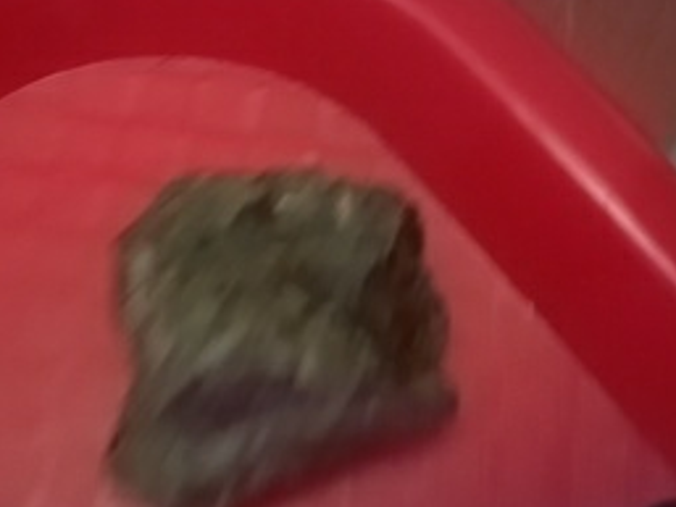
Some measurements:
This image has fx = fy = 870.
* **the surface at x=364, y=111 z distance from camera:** 12.3 cm
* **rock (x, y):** x=274, y=337
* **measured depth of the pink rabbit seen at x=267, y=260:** pink rabbit not visible
